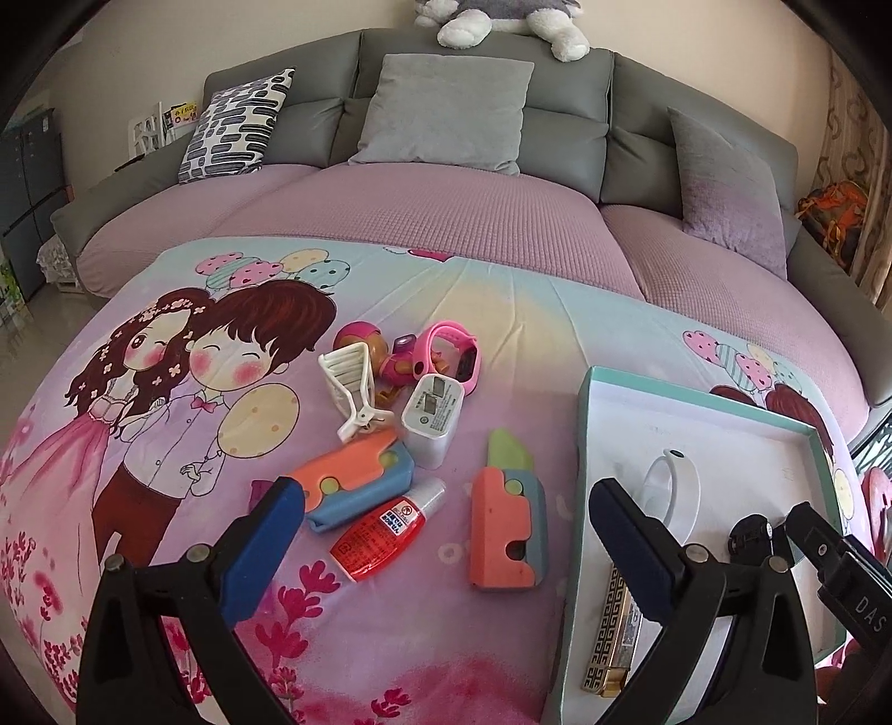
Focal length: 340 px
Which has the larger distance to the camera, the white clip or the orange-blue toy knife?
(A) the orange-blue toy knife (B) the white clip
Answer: (B)
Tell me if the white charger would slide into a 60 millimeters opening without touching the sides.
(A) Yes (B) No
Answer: (A)
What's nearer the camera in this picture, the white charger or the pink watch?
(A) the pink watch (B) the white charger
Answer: (B)
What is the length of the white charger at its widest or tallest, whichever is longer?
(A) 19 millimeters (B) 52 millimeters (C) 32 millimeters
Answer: (B)
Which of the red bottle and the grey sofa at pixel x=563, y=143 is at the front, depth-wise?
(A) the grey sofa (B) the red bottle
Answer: (B)
